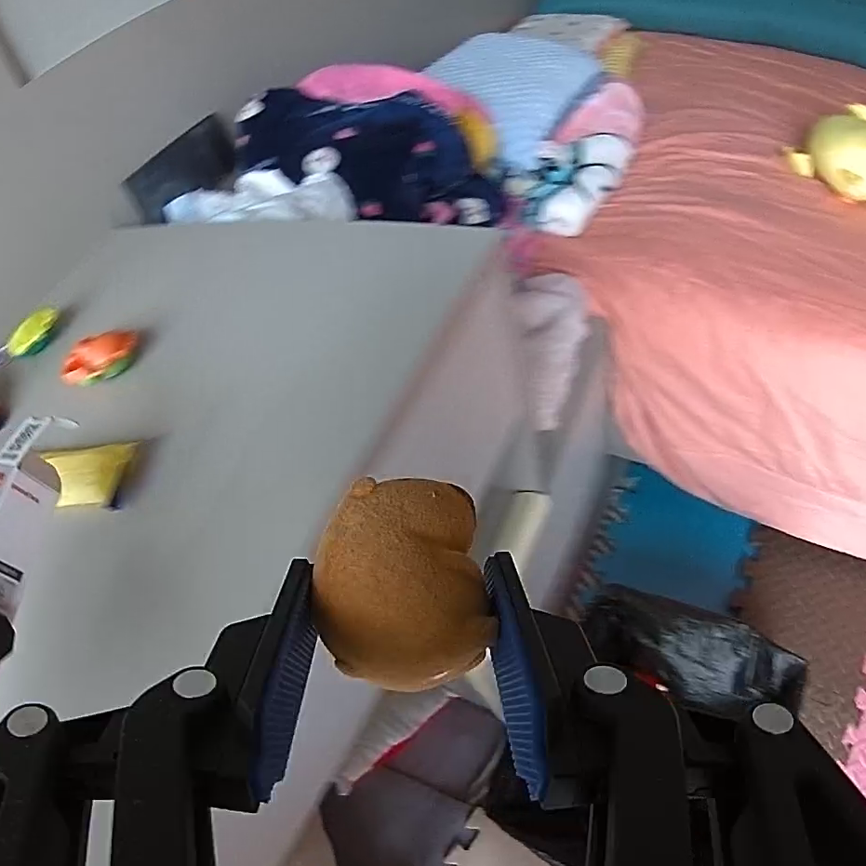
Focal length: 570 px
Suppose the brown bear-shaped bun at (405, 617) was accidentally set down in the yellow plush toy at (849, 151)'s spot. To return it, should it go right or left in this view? left
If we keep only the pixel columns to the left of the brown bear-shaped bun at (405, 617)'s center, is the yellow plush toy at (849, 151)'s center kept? no
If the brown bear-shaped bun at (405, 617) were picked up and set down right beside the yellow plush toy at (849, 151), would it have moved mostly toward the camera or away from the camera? away from the camera
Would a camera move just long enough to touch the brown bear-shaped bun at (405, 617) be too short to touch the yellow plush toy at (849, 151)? yes
